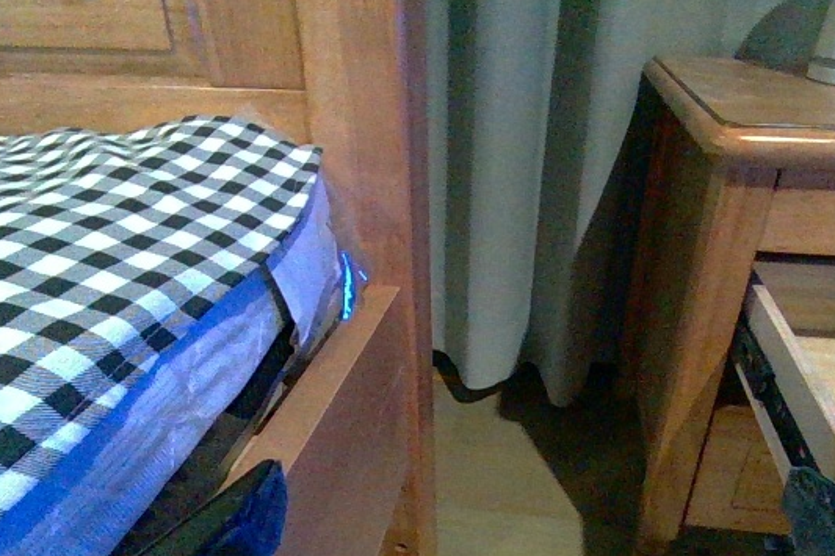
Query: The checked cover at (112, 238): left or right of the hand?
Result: Left.
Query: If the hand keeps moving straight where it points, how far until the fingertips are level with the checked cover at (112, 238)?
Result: 6.2 inches.
